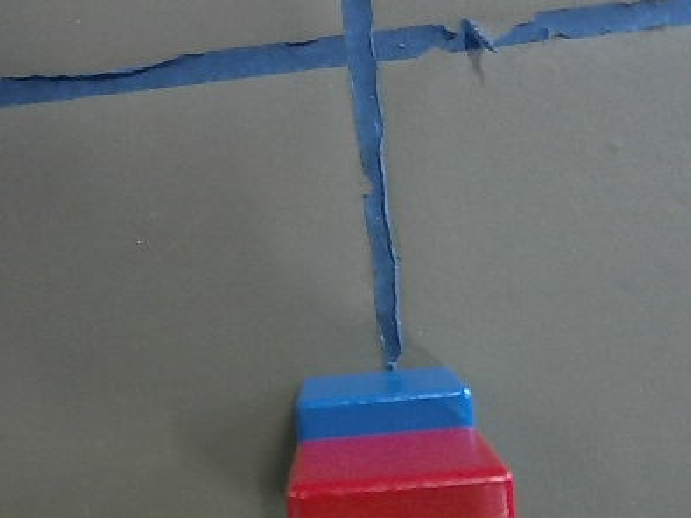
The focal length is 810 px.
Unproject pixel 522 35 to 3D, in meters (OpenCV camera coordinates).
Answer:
(0.058, -0.073, 0.276)

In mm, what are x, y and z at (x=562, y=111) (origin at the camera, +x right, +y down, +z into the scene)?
(72, -49, 276)

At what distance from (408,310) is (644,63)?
0.113m

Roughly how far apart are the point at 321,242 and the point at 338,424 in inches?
2.87

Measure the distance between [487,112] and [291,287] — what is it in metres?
0.087

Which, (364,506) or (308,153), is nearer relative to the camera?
(364,506)

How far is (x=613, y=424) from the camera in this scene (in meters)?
0.275

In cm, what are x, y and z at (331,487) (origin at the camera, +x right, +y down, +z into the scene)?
(-0.3, 5.2, 18.3)

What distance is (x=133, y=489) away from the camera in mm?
271

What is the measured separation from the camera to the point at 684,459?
10.86 inches

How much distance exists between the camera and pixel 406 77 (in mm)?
274

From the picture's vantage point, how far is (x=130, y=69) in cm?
27.2

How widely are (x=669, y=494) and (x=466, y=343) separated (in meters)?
0.088

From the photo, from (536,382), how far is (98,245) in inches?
6.06

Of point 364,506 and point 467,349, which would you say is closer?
point 364,506

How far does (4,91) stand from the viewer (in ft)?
0.888

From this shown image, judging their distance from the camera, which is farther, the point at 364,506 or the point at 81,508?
the point at 81,508

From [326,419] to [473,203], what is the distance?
9.5 cm

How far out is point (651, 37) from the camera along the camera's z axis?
0.908 feet

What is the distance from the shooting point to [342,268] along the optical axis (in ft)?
0.896

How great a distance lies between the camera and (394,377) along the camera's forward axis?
256mm
